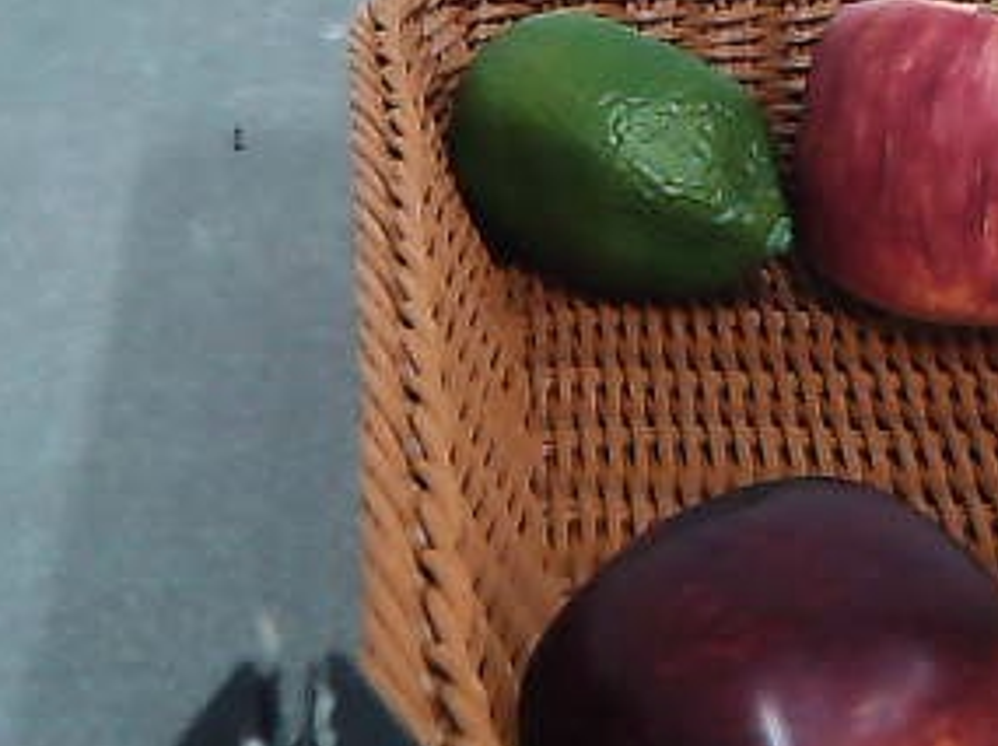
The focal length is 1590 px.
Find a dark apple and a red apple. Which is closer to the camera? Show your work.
Dark apple: pixel (789, 712), depth ≈ 19.3 cm
Red apple: pixel (975, 134), depth ≈ 31.8 cm
Depths: 19.3 < 31.8
Closer: dark apple
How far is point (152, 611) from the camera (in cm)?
30.2
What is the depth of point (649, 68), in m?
0.352
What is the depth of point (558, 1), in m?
0.398
